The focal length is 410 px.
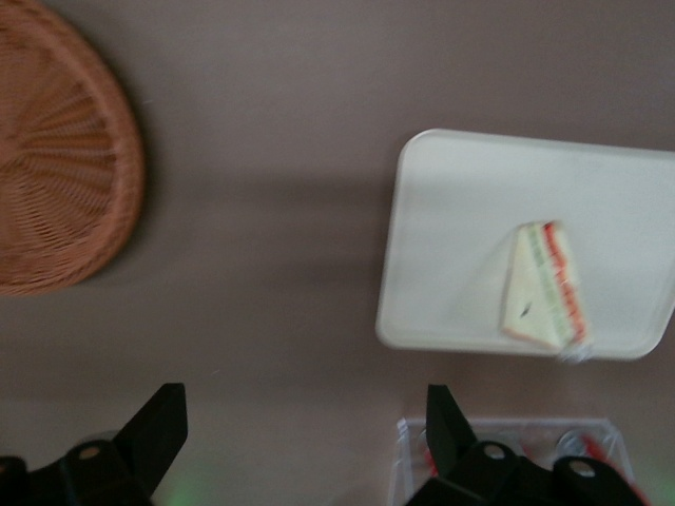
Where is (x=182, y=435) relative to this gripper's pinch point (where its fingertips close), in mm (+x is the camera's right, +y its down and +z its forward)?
(-44, 11, -18)

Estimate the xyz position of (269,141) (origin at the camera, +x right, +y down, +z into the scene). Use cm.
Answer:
(-7.5, -12.4, 43.4)

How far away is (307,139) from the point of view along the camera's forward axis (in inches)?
17.11

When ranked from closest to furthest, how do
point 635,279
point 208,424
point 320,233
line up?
1. point 320,233
2. point 635,279
3. point 208,424

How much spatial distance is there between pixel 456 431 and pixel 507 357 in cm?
48.0

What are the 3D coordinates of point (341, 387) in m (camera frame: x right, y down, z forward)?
(0.001, 0.175, 0.554)

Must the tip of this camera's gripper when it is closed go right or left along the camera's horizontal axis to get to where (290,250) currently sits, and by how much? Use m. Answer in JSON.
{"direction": "left", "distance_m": 0.046}

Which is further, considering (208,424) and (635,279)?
(208,424)

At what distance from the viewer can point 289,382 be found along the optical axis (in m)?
0.547

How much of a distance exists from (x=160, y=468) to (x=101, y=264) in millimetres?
352

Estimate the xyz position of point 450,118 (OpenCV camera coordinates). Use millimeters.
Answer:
(117, -148, 432)

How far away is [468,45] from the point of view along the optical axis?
1.338 ft

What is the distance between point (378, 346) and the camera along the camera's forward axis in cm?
53.2

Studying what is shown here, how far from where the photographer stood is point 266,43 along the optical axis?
400mm

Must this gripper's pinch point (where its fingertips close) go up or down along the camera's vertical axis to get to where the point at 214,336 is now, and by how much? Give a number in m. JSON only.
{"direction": "down", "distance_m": 0.047}

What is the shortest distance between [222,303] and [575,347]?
396 millimetres

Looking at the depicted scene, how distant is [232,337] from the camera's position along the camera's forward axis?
0.518 metres

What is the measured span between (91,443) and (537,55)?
1.573 ft

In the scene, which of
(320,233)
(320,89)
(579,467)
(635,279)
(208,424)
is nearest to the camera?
(579,467)

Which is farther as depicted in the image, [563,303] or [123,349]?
[123,349]

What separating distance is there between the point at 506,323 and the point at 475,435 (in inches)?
17.23

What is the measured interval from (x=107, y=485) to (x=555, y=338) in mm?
435

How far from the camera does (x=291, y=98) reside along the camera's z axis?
0.419 meters

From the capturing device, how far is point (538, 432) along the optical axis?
0.591m

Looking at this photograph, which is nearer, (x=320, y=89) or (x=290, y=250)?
(x=320, y=89)

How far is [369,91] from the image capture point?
42.0 cm

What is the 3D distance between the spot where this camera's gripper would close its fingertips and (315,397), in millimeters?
419
